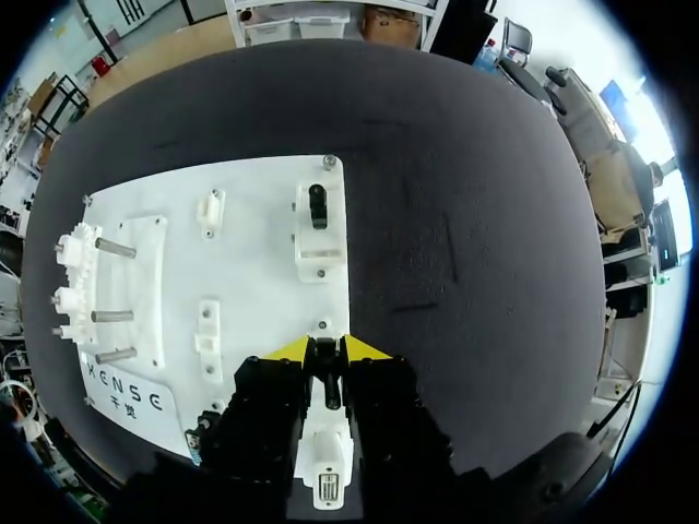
Based on this photo, what's the distance between the spot at x=370, y=186 and the spot at x=513, y=236?
A. 0.625 m B. 0.385 m C. 0.146 m D. 0.237 m
C. 0.146 m

What's the camera's distance to the spot at x=356, y=67?
A. 0.106 m B. 0.057 m C. 0.198 m D. 0.368 m
C. 0.198 m

What depth does the camera see the spot at x=370, y=186 at?
A. 0.168 m B. 0.117 m C. 0.082 m
A. 0.168 m

Estimate depth: the spot at x=208, y=374.
A. 0.217 m B. 0.074 m C. 0.043 m D. 0.127 m
D. 0.127 m

Find the depth of the spot at x=388, y=152.
A. 0.082 m B. 0.038 m C. 0.176 m D. 0.376 m
C. 0.176 m

